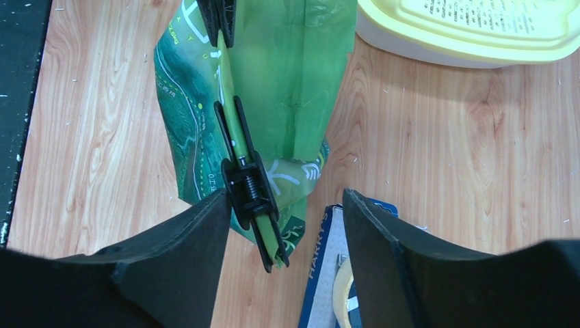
- the spot at pixel (511, 91) depth from viewpoint (m): 0.40
- the spot at pixel (194, 220) or the spot at pixel (526, 161) nearer camera: spot at pixel (194, 220)
- the spot at pixel (122, 92) depth (m): 0.34
